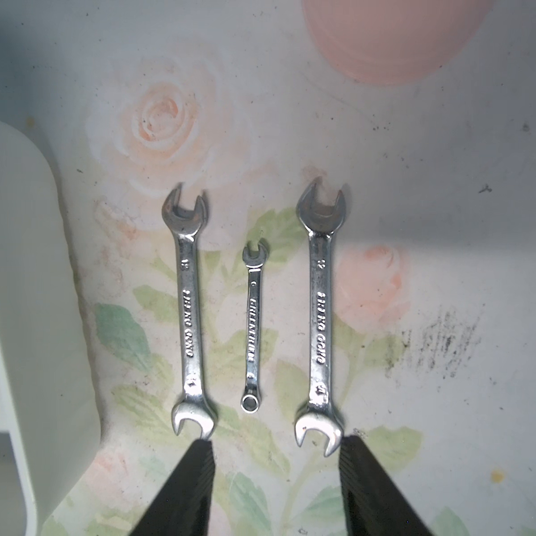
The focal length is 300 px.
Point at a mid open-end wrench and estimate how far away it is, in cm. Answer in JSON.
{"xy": [251, 400], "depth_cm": 19.2}
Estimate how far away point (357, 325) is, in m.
0.18
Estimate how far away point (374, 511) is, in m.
0.07
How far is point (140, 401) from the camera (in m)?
0.21
